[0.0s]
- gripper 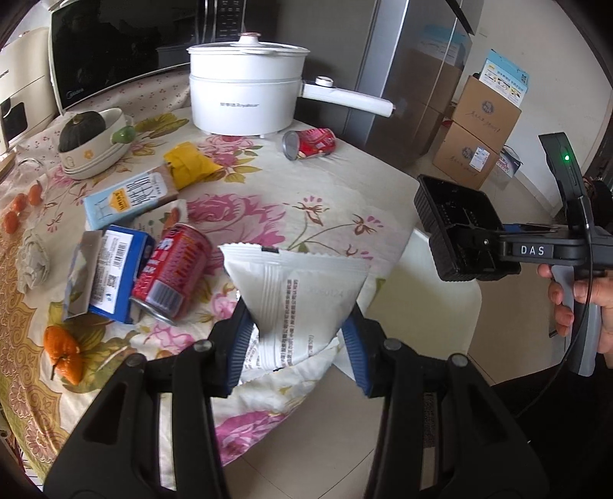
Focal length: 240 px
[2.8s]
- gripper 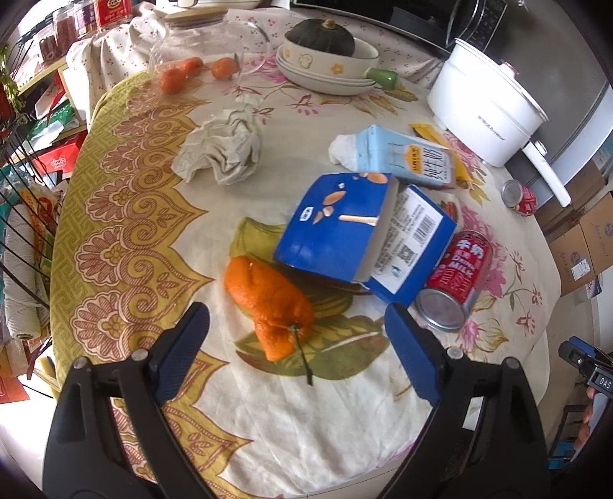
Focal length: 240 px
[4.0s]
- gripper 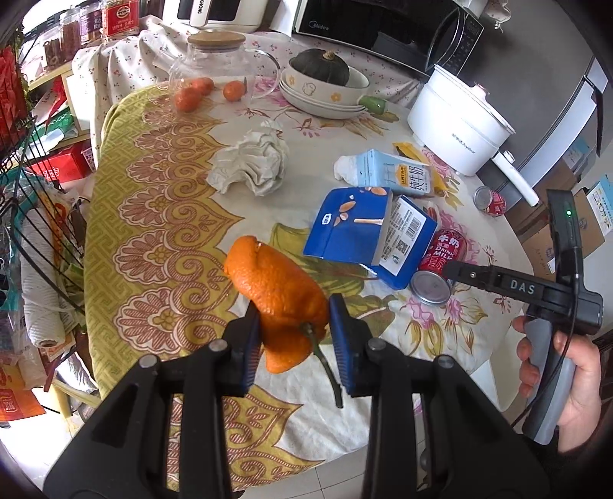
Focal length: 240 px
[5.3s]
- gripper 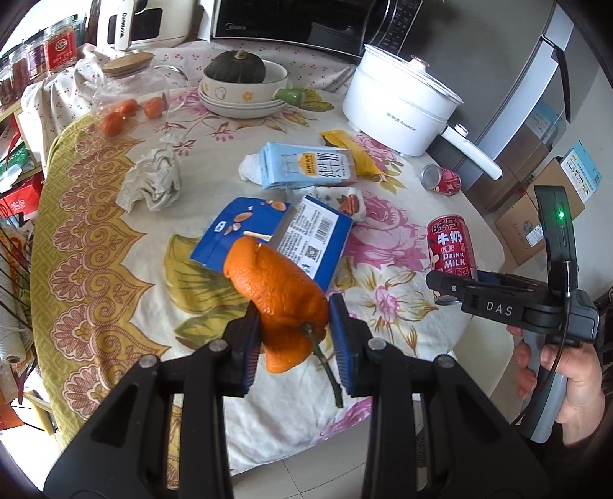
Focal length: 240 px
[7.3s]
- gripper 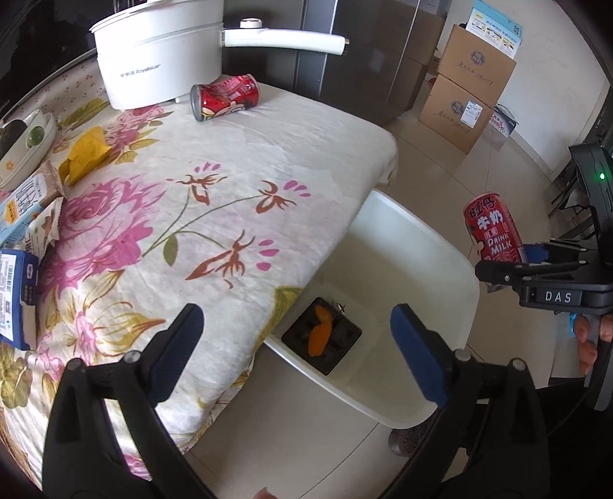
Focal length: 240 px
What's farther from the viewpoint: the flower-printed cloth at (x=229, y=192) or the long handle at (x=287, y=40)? long handle
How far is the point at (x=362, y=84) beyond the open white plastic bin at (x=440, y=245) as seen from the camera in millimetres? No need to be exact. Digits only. 233
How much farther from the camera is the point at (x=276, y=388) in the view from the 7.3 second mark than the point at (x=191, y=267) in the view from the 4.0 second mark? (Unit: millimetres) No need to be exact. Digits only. 184
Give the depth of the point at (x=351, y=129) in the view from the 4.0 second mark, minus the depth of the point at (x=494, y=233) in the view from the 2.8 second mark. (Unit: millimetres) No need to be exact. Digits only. 132
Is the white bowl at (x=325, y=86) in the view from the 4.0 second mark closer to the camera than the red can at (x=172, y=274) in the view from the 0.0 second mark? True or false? False
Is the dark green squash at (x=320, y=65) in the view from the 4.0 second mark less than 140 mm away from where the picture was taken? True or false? False
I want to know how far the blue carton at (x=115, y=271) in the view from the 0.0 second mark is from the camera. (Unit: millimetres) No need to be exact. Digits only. 174
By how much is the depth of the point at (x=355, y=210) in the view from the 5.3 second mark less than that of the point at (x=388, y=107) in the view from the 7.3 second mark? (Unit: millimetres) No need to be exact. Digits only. 448
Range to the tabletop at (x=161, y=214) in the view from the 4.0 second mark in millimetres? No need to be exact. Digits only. 209
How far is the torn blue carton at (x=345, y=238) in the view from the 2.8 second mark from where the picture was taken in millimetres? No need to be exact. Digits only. 150
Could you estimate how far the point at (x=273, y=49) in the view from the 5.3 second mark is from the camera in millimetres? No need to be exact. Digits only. 383
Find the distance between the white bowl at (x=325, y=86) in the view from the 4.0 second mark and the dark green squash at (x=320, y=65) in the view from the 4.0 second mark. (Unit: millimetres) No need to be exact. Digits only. 43
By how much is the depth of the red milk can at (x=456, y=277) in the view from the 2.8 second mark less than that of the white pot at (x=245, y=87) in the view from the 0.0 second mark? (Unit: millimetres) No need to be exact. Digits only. 172
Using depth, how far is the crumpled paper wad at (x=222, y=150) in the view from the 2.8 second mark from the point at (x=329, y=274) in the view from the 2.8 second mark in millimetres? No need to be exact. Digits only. 129
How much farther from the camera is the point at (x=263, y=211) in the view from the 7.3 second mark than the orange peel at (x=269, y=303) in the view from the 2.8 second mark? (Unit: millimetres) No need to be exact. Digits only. 49
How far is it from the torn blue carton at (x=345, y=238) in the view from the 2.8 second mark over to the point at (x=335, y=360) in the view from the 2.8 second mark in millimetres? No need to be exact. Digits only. 87
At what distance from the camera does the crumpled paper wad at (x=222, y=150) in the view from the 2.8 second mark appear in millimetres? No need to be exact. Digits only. 177
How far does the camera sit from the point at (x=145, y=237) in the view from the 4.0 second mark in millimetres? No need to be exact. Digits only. 192
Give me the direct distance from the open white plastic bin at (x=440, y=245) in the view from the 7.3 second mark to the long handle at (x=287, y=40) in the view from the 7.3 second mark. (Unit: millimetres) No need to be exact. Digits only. 378
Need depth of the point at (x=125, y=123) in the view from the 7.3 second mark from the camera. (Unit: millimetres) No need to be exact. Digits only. 255
